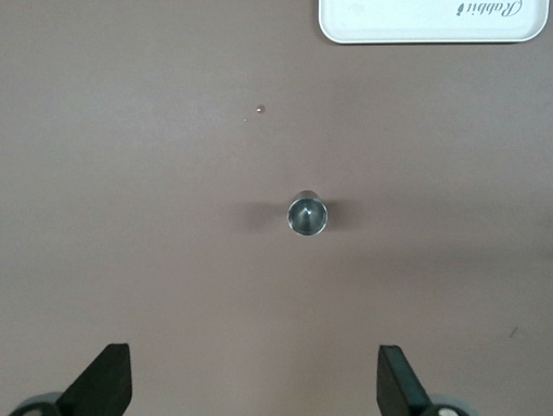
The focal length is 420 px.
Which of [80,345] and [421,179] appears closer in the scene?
[421,179]

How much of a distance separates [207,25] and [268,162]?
20.9 cm

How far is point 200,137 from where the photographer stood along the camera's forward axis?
61.2 cm

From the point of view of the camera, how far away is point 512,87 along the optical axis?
0.584m

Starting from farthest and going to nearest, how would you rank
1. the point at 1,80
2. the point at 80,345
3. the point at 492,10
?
the point at 80,345
the point at 1,80
the point at 492,10

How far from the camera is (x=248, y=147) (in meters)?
0.611

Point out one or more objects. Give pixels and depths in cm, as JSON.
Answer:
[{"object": "jigger", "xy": [307, 214], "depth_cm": 51.0}]

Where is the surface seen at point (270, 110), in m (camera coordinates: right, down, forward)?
(-0.008, -0.139, 0.603)

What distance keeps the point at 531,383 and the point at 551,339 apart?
0.077 meters

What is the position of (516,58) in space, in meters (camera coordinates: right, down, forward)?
(0.334, -0.208, 0.578)

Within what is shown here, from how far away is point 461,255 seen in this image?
620mm

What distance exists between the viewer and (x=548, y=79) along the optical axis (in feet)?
1.903

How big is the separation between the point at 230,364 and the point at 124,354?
535 mm

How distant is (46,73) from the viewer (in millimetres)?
608

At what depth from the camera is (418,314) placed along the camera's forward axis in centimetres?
63.6

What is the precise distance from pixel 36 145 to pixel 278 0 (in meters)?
0.410

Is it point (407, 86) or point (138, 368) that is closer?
point (407, 86)

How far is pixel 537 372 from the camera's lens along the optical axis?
64.0 cm
